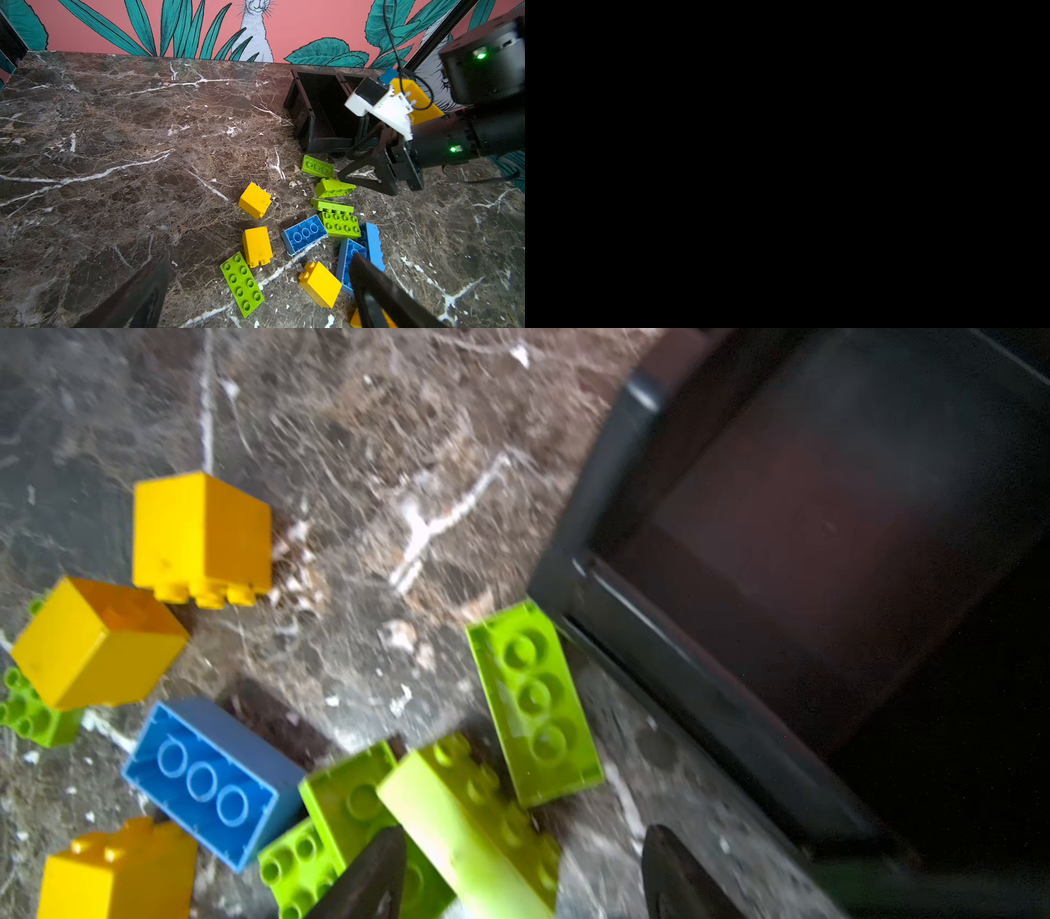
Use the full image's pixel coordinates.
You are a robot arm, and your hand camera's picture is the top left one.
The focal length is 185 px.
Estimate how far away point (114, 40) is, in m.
0.45
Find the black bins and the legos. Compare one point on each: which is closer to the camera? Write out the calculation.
Black bins: pixel (327, 143), depth: about 37.0 cm
Legos: pixel (257, 245), depth: about 24.9 cm
Depths: 24.9 < 37.0
Closer: legos
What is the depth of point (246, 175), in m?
0.34
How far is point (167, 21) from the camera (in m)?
0.45
